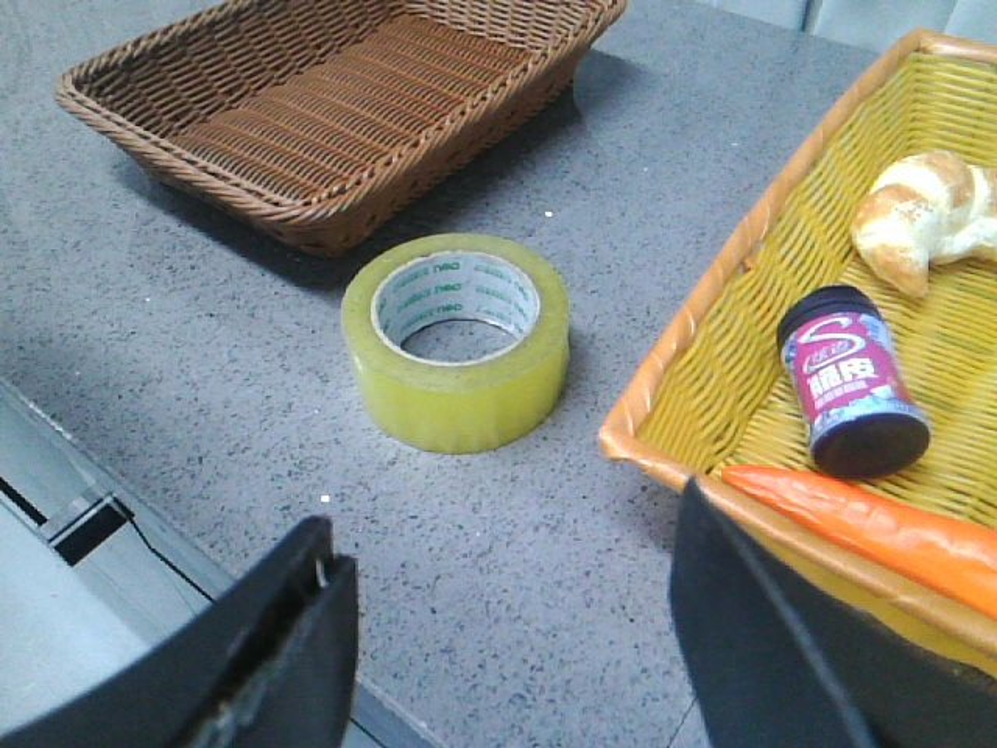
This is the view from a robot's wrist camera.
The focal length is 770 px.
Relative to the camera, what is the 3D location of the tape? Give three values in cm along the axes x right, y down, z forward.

(-2.4, 2.3, 34.5)

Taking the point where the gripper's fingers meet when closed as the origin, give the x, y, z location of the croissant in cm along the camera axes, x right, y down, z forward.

(22.6, -10.7, 29.3)

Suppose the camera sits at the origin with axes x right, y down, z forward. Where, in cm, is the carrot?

(16.6, 7.3, 28.7)

